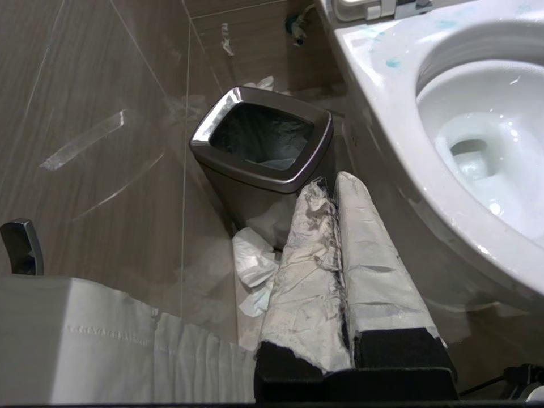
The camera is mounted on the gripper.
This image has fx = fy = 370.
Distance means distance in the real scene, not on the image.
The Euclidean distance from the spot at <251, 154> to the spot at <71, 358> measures 0.66 m.
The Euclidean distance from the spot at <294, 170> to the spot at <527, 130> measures 0.39 m.
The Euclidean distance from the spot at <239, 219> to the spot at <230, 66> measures 0.49 m.
